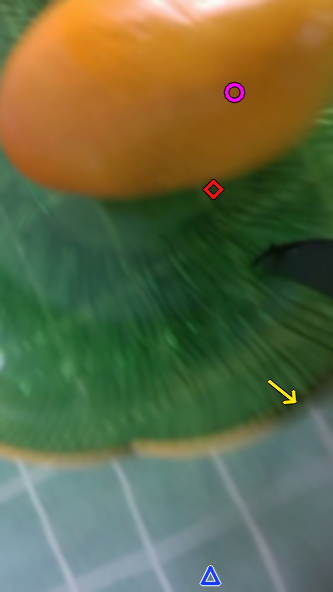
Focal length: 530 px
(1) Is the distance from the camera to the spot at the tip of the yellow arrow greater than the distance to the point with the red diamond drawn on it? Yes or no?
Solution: No
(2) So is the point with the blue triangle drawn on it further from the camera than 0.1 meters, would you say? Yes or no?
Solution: Yes
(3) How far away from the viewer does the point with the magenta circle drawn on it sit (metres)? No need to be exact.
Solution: 0.15 meters
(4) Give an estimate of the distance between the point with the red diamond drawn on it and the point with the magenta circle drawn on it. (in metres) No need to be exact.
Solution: 0.05 meters
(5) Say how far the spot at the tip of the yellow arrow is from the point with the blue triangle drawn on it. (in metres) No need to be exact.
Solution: 0.09 meters
